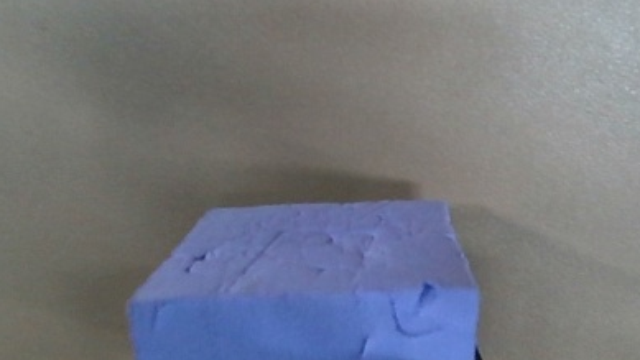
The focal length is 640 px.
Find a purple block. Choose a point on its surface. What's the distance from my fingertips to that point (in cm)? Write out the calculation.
Where the fingertips would meet: pixel (324, 336), depth ≈ 16.4 cm
Purple block: pixel (305, 332), depth ≈ 11.2 cm
Forward = object depth - fingertip depth = 11.2 - 16.4 = -5.2 cm
Right of the fingertips ≈ 0.0 cm
Down from the fingertips ≈ -1.9 cm
Straight-line distance = √(forward² + right² + down²) = √((-5.2)² + 0.0² + (-1.9)²) = 5.5 cm
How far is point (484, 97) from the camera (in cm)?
17.7
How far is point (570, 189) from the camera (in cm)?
17.9
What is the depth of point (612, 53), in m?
0.173
